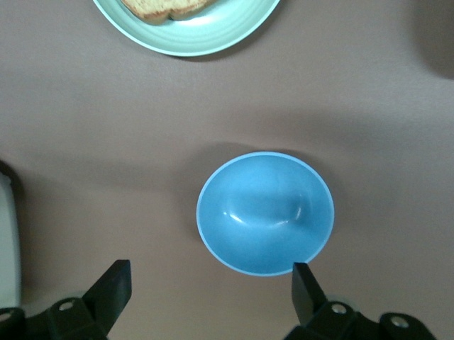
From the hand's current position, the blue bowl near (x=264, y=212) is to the right.
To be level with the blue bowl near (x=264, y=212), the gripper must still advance sixteen centimetres.
